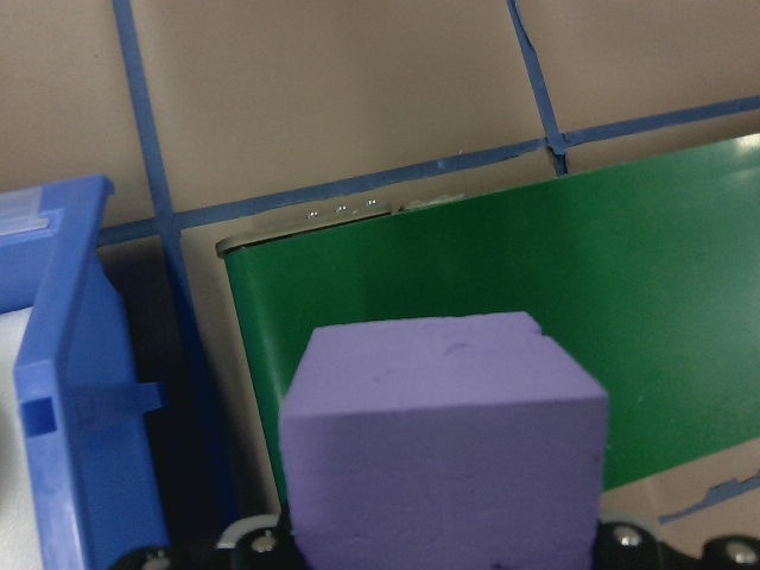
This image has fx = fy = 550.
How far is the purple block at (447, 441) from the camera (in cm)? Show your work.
Real span ~ 5.9 cm
Edge pixels: (280, 441), (605, 441)
Span in pixels = 605 - 280 = 325 px
Distance from the camera = focal length * real span / span in pixels = 550 * 5.9 / 325 = 10.0 cm
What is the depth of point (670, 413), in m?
0.256
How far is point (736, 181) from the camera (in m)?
0.280
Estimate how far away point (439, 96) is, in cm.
34.1
